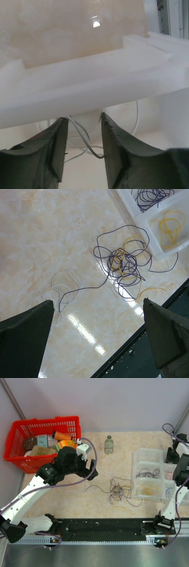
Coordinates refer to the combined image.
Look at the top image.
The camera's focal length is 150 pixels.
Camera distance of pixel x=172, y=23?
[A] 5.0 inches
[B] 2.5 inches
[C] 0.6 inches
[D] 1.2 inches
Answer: A
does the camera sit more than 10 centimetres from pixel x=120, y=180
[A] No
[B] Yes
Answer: A
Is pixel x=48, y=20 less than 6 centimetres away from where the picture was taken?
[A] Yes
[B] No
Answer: B
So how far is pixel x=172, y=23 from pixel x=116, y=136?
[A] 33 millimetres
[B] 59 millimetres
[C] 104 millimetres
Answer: C
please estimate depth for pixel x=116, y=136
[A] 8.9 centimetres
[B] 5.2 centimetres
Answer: A
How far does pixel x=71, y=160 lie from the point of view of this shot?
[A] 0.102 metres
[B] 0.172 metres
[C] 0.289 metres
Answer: B
